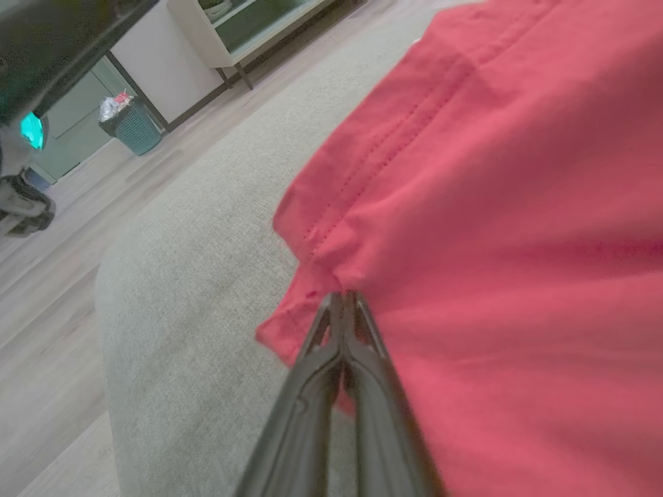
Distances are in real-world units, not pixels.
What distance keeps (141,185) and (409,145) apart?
1.844 meters

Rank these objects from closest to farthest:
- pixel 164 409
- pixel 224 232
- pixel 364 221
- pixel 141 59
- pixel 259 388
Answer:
pixel 364 221 < pixel 259 388 < pixel 164 409 < pixel 224 232 < pixel 141 59

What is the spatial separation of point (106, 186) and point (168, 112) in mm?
544

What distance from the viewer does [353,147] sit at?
11.7cm

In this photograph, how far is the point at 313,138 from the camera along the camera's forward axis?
0.254 m

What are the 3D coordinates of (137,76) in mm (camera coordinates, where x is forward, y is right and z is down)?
(1883, -1032, -913)

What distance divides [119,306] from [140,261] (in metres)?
0.040

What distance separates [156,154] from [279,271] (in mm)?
2030

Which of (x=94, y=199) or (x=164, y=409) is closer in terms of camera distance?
(x=164, y=409)

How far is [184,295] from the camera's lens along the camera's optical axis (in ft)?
0.689

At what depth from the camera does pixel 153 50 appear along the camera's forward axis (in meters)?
1.874

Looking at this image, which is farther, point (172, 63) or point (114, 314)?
point (172, 63)

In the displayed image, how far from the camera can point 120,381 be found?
20.4 cm

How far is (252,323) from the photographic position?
16.0 cm

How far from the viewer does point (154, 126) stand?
6.524ft

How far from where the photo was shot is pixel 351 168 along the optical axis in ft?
0.374

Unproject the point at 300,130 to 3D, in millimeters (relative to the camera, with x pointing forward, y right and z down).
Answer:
(279, -25, -94)

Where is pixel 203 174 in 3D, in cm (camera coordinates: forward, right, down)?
(32.7, -12.0, -6.9)

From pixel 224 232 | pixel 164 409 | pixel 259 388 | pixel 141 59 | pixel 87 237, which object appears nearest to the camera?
pixel 259 388

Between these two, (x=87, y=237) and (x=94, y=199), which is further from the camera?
(x=94, y=199)

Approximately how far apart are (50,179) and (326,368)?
320.2 cm

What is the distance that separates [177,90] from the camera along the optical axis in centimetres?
200.6

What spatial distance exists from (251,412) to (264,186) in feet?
0.509
